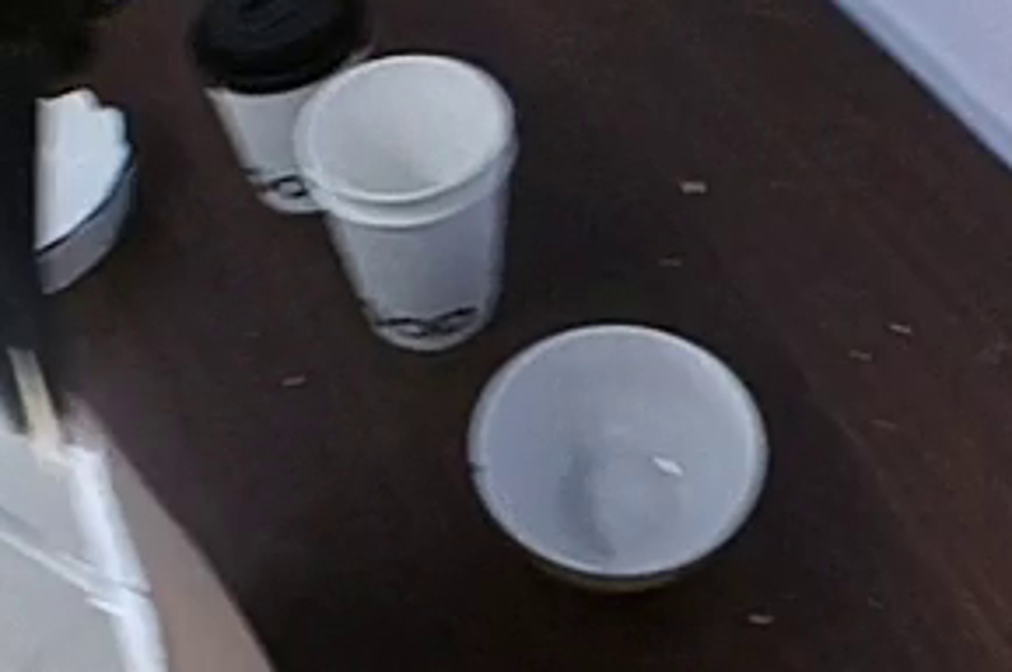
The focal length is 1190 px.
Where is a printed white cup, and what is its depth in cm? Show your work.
Location: (407, 145)
Opposite edges: (320, 203), (506, 203)
Size in pixels = 506 - 320 = 186 px
Physical size ≈ 8.0 cm
Depth = focal length × physical size / size in pixels = 1190 × 8.0 / 186 = 51.2 cm
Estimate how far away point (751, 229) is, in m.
0.62
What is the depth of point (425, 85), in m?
0.50
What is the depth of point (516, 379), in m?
0.50
